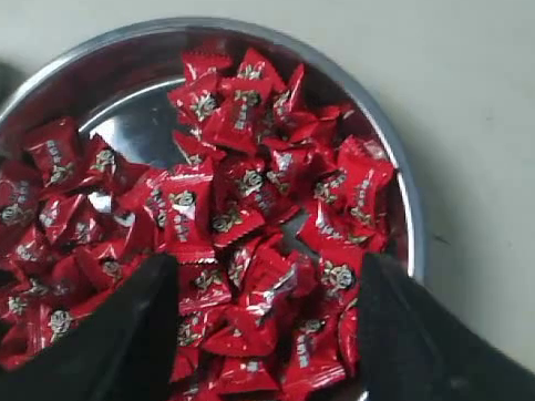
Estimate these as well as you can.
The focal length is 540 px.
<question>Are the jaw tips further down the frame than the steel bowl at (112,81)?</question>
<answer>Yes.</answer>
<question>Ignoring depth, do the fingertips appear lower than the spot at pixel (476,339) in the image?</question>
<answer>No.</answer>
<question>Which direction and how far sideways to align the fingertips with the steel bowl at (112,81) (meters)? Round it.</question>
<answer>Should be 0.09 meters left.</answer>
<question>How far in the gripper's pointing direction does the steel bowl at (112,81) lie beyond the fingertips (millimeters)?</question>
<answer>201 millimeters or so.</answer>
